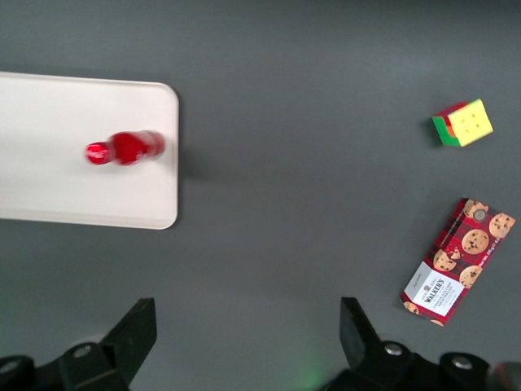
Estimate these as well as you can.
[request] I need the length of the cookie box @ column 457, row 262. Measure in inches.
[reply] about 9.3 in
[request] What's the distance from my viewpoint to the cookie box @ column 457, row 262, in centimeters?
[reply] about 57.2 cm
